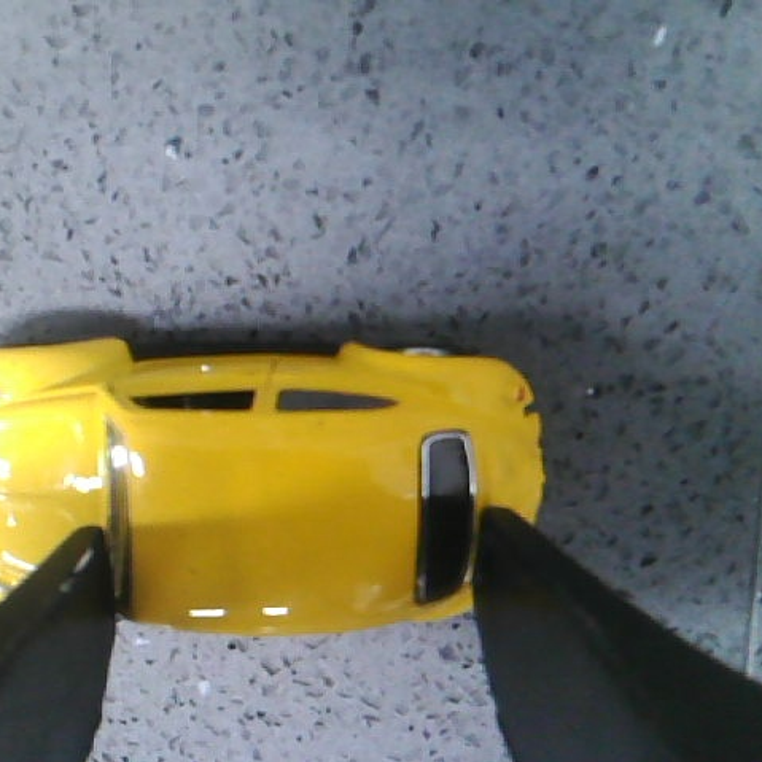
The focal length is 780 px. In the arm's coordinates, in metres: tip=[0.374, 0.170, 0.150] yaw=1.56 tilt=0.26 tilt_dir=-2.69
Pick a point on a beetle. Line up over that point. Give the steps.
Beetle: pixel (263, 479)
Going straight down, the gripper lands at: (307, 578)
Offset right in the image ≈ -0.005 m
Offset up in the image ≈ 0.017 m
Image right, in the arm's axes = (cos(yaw), sin(yaw)) = (cos(1.56), sin(1.56)) = (0.011, 1.000)
Image up, in the arm's axes = (-sin(yaw), cos(yaw)) = (-1.000, 0.011)
Move = offset right × image right + offset up × image up = -0.005 × (0.011, 1.000) + 0.017 × (-1.000, 0.011) = (-0.017, -0.005) m
New position = tip + move = (0.374, 0.170) + (-0.017, -0.005) = (0.357, 0.165) m
Distance to move = √((-0.017)² + (-0.005)²) = 0.018 m
Lined up already (within 0.02 m)? 0.018 < 0.02, so yes
